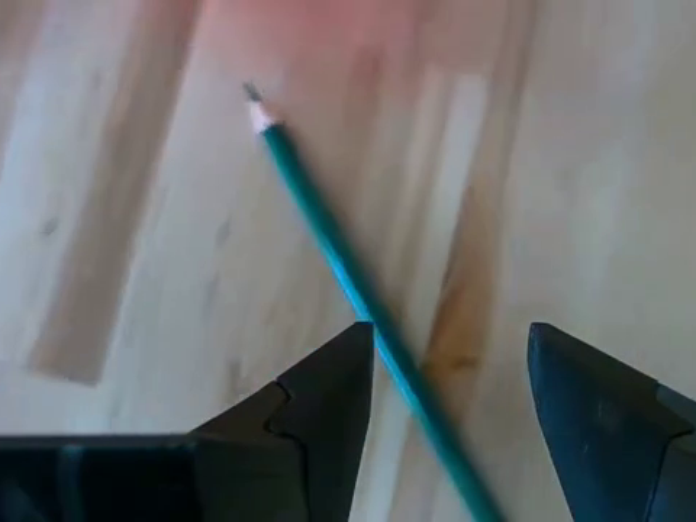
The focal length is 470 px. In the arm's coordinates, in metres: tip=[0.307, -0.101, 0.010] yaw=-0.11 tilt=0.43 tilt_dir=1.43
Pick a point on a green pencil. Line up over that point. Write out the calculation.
Green pencil: at (357, 292)
Going straight down, the gripper lands at: (451, 339)
Offset right in the image ≈ -0.027 m
Offset up in the image ≈ 0.013 m
Image right, in the arm's axes = (cos(yaw), sin(yaw)) = (cos(-0.11), sin(-0.11)) = (0.994, -0.110)
Image up, in the arm's axes = (-sin(yaw), cos(yaw)) = (0.110, 0.994)
Move = offset right × image right + offset up × image up = -0.027 × (0.994, -0.110) + 0.013 × (0.110, 0.994) = (-0.025, 0.016) m
New position = tip + move = (0.307, -0.101) + (-0.025, 0.016) = (0.282, -0.085) m
Distance to move = √((-0.025)² + 0.016²) = 0.030 m
Lined up already (within 0.02 m)? 0.030 ≥ 0.02, so no
